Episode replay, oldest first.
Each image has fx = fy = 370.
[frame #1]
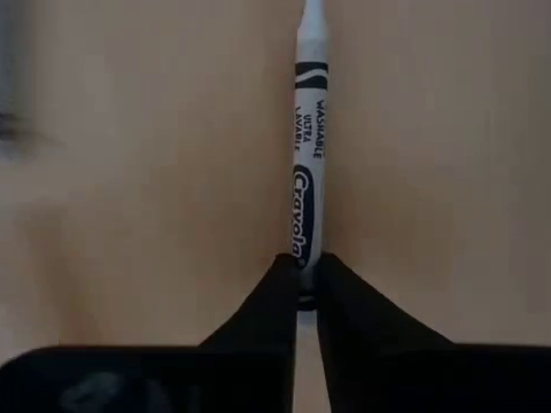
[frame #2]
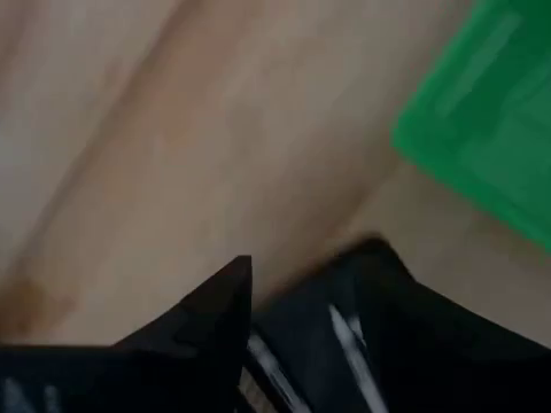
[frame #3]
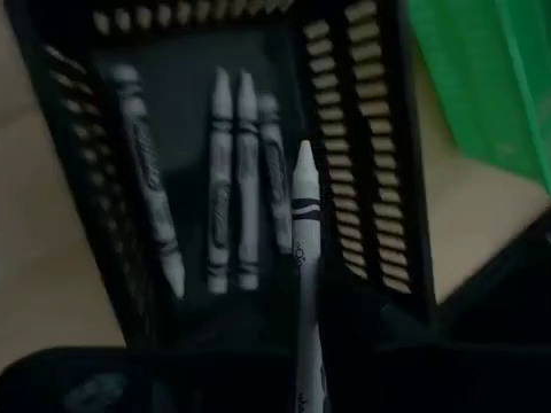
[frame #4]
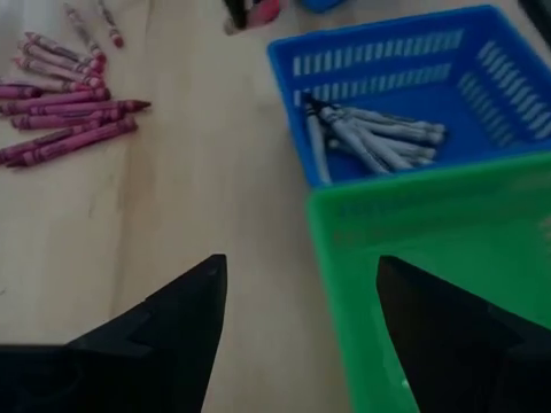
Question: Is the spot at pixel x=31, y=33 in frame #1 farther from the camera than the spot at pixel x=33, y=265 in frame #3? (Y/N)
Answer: N

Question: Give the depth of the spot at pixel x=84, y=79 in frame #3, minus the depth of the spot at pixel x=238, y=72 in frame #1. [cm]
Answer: 2.3 centimeters

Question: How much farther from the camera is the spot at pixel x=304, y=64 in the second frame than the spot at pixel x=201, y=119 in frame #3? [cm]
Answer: 3.4 centimeters

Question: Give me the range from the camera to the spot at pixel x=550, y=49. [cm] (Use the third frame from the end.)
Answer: Approx. 16.8 centimeters

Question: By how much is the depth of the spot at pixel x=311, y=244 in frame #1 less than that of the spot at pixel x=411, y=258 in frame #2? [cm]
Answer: 9.1 centimeters

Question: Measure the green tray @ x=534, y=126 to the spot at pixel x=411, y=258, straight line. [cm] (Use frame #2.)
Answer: Approx. 8.4 centimeters

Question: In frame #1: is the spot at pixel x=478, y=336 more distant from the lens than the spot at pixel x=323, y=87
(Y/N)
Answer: Y

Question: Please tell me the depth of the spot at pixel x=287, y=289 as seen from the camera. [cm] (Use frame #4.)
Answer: Approx. 20.9 centimeters

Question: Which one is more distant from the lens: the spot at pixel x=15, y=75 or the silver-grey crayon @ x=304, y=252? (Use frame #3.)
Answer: The spot at pixel x=15, y=75

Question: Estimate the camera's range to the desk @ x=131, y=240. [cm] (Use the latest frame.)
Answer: Approx. 22.6 centimeters

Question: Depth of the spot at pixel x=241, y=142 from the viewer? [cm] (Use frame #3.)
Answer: Approx. 15.5 centimeters

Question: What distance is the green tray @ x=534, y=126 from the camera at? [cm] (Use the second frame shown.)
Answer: Approx. 17.4 centimeters

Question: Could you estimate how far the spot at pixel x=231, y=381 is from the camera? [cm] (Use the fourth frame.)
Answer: Approx. 18.6 centimeters

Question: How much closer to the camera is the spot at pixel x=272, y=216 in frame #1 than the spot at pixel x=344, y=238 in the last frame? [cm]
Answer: 9.4 centimeters

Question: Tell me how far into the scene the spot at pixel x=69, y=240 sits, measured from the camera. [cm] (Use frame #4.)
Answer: Approx. 22.7 centimeters

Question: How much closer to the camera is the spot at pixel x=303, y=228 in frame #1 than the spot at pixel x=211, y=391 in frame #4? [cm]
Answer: 8.5 centimeters

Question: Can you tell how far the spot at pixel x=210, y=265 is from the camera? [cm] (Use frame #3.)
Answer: Approx. 16.2 centimeters

